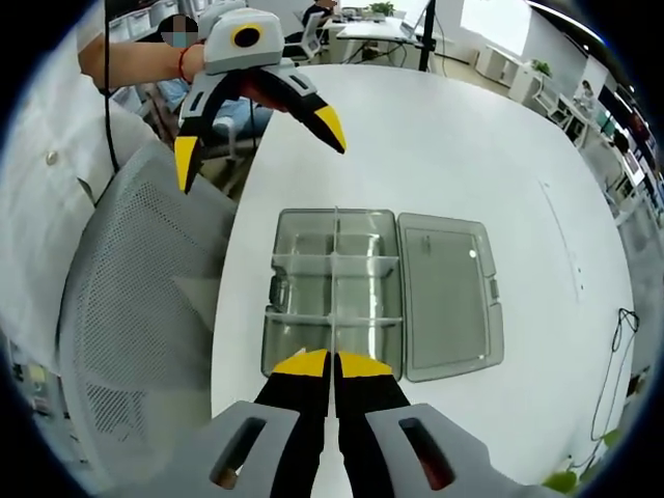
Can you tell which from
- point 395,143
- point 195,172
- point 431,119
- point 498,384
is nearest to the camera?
point 195,172

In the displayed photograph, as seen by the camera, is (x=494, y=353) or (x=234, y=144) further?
(x=234, y=144)

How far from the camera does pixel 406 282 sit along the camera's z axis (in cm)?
19.5

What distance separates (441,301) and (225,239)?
0.271 meters

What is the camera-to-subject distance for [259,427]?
5.0 cm

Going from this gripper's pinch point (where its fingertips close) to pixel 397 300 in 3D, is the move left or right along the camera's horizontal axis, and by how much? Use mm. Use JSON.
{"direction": "right", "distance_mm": 54}

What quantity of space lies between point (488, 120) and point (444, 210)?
1.240 ft

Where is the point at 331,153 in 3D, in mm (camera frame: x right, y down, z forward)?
(-2, -154, 310)

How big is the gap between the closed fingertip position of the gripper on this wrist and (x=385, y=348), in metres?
0.092

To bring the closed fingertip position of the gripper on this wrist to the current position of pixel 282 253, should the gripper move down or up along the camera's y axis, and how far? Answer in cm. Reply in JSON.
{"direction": "up", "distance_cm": 6.2}

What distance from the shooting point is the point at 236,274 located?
238 millimetres

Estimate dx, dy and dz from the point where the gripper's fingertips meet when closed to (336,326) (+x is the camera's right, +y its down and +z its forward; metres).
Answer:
(0.000, 0.010, 0.083)

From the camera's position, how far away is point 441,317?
0.611 ft

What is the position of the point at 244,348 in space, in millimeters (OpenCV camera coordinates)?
(-94, 100, 204)

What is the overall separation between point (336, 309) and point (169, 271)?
195mm

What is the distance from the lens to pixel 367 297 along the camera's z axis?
0.725 ft

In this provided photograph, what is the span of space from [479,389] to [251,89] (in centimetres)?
42.4

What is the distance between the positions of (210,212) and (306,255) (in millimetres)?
156

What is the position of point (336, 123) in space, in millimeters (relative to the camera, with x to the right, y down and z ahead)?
(3, -118, 175)

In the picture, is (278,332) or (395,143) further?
(395,143)

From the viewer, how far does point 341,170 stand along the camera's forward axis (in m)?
0.293

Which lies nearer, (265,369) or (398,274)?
(265,369)

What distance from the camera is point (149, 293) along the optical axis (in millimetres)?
176

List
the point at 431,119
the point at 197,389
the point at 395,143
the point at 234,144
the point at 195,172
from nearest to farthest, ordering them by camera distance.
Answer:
1. the point at 195,172
2. the point at 197,389
3. the point at 395,143
4. the point at 431,119
5. the point at 234,144

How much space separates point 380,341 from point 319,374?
0.137 metres

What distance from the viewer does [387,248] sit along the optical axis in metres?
0.228

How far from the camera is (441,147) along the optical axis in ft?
1.027
